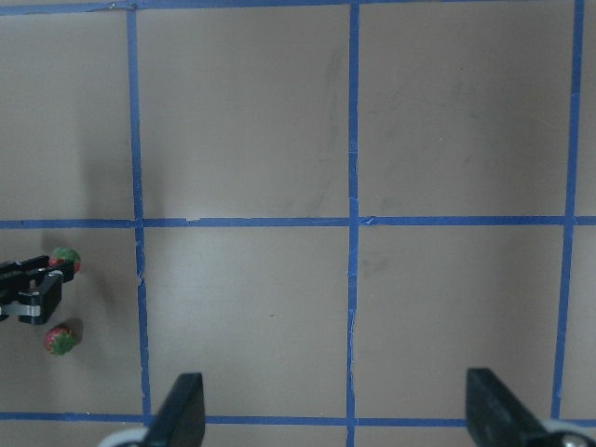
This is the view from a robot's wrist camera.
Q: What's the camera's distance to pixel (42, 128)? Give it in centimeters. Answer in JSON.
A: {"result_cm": 48.2}
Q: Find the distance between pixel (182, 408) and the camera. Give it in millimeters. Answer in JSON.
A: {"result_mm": 121}
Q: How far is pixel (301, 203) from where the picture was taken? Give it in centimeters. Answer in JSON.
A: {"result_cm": 48.3}
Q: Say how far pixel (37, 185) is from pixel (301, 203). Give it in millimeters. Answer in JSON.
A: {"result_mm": 300}
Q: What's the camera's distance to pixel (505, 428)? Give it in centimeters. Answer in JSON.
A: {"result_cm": 11.8}
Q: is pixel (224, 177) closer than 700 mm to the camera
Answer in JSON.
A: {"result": true}
